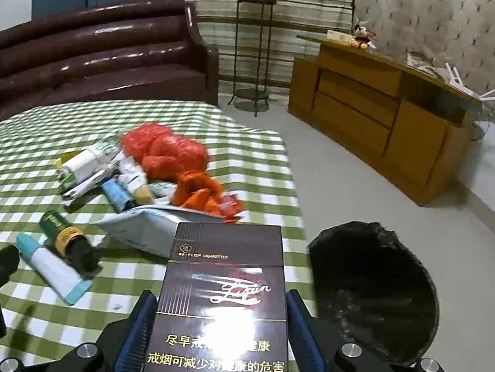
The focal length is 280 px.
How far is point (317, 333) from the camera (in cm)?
8.5
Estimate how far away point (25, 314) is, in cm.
15.7
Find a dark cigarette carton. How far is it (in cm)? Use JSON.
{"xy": [220, 311], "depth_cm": 10.7}
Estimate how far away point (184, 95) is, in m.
1.827
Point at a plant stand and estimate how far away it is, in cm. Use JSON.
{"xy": [255, 1], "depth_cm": 153.8}
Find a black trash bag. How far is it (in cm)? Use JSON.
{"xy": [374, 292], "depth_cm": 39.7}
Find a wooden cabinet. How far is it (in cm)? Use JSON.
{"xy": [378, 116], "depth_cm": 134.1}
